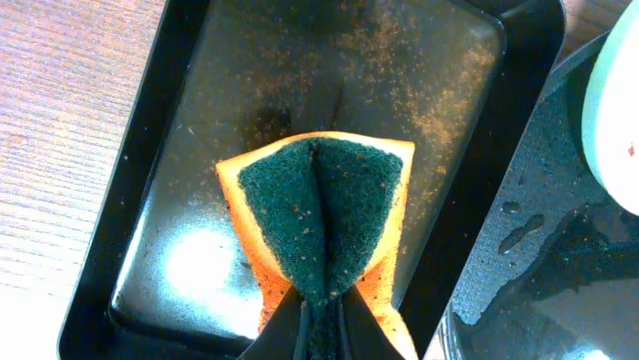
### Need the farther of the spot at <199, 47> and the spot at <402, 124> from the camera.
The spot at <402, 124> is deeper.

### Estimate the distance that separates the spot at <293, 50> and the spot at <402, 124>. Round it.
I'd say 8 cm.

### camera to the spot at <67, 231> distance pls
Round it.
I'd say 18 cm.

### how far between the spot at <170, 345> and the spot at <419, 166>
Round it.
I get 19 cm.

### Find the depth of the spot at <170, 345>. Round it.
Around 19 cm.

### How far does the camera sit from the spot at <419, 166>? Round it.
The spot at <419, 166> sits about 21 cm away.

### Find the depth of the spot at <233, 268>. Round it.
Around 20 cm.

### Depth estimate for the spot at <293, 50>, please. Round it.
Around 18 cm.

